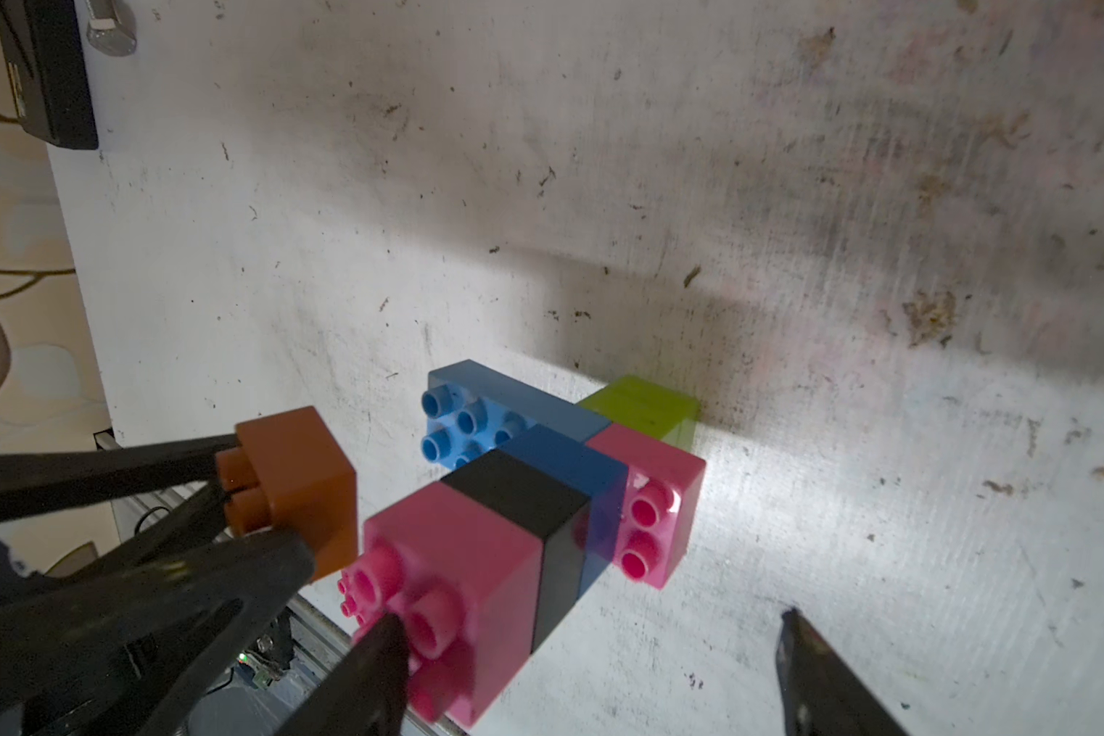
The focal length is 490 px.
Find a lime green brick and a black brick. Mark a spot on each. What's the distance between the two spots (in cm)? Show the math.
Lime green brick: pixel (645, 403), depth ≈ 17.3 cm
Black brick: pixel (525, 501), depth ≈ 11.5 cm
Difference in the image plane ≈ 3.9 cm
Depth difference = 17.3 − 11.5 = 5.8 cm
Total distance = √(difference in the image plane² + depth difference²) = √(3.9² + 5.8²) = 7.0 cm
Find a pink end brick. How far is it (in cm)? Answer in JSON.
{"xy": [460, 548], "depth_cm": 9.9}
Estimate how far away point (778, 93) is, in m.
0.14
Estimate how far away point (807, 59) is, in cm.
13.9
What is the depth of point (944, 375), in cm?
13.9
